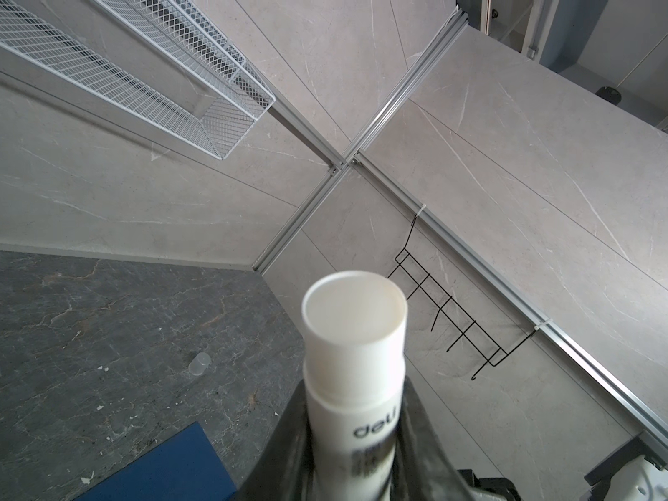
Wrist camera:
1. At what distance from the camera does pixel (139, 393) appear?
427 mm
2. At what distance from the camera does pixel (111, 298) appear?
503 mm
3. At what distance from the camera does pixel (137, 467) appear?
365 mm
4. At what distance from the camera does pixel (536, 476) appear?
592 mm
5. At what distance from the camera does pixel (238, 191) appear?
694 mm
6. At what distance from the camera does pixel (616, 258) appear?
566 mm
